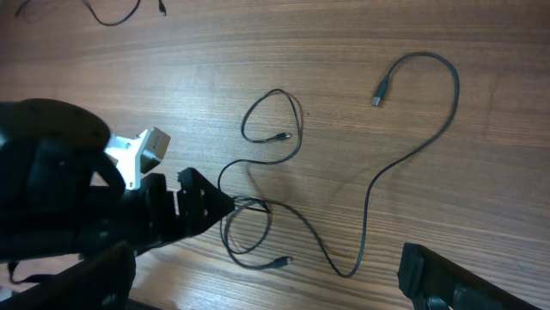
The real-world distance between the spot at pixel (482, 177) and the spot at pixel (120, 142) is approximately 0.465m.
A string stretched from the spot at pixel (367, 116) to the spot at pixel (280, 219) would measure 0.214m.
From the look of it, the spot at pixel (280, 219) is 0.455m from the camera.
distance from the spot at pixel (193, 37) to the spot at pixel (546, 207) is roughly 0.619m
From the camera's viewpoint, the farther of the spot at pixel (482, 177) and the spot at pixel (120, 142) is the spot at pixel (482, 177).
The spot at pixel (367, 116) sits 0.436m from the camera.
